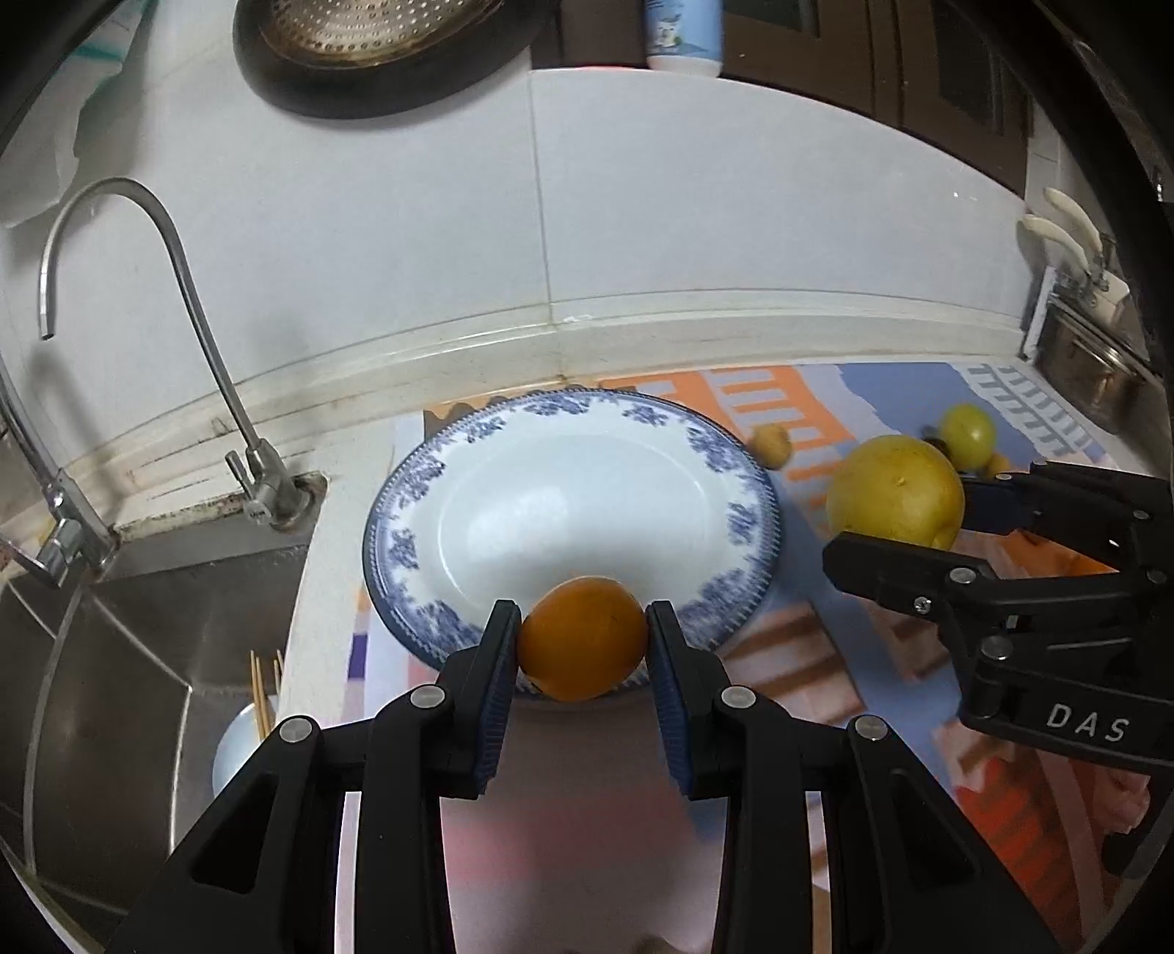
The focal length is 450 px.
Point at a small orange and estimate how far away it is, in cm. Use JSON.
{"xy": [585, 634], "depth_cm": 10.5}
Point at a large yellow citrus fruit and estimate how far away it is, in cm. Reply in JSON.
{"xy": [894, 488], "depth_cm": 11.1}
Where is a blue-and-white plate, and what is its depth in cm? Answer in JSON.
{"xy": [536, 492], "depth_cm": 25.4}
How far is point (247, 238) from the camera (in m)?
0.221
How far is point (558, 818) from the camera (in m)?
0.132
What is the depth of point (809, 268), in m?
0.332
